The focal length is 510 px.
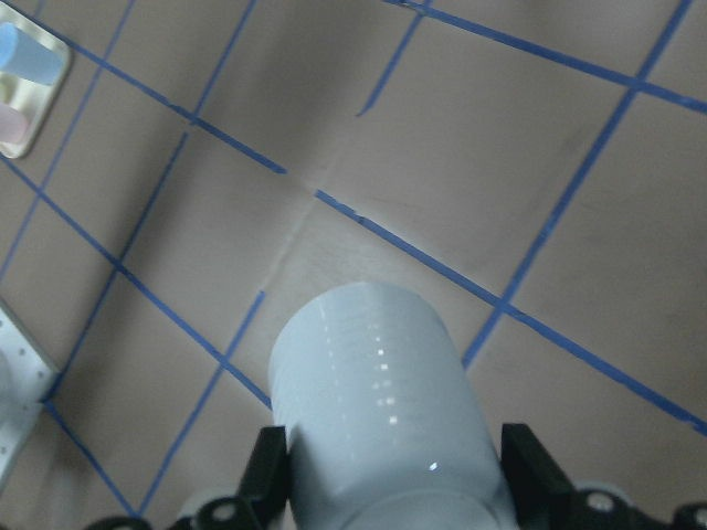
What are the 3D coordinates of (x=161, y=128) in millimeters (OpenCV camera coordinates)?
(-280, -197, 741)

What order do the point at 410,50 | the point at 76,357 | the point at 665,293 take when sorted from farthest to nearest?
the point at 76,357 → the point at 410,50 → the point at 665,293

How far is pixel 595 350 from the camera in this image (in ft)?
1.50

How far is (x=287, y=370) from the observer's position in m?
0.17

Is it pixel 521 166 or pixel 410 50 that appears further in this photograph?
pixel 410 50

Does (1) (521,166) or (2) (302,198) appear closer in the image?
(1) (521,166)

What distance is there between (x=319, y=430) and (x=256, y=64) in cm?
63.1

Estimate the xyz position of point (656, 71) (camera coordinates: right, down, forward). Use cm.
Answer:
(27.4, -17.7, 46.5)

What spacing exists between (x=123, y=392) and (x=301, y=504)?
661 mm

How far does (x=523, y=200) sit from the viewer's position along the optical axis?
1.647 feet

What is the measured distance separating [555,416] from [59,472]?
27.15 inches

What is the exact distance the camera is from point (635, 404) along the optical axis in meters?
0.44

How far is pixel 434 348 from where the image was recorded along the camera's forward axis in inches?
6.47

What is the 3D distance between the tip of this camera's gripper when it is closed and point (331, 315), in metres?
0.05

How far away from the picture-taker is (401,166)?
565 millimetres

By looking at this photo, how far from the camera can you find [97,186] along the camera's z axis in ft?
2.58

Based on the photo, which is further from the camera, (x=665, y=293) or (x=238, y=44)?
(x=238, y=44)

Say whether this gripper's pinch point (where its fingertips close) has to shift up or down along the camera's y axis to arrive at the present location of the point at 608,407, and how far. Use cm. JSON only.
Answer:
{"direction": "down", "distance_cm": 6.7}

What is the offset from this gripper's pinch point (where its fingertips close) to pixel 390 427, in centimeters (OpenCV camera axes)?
(-0.3, -1.6, -2.9)

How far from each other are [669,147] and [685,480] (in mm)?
282

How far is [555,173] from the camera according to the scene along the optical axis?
492 millimetres

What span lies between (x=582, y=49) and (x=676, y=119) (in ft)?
0.37

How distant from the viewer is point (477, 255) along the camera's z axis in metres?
0.52

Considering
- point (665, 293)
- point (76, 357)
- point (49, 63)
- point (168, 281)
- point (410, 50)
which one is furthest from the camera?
point (49, 63)

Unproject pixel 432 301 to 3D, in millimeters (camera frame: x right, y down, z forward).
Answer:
(79, 38, 529)

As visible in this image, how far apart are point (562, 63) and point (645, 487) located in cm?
39.3

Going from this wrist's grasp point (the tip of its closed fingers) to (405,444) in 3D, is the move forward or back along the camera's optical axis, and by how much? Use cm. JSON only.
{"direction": "back", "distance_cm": 3.3}
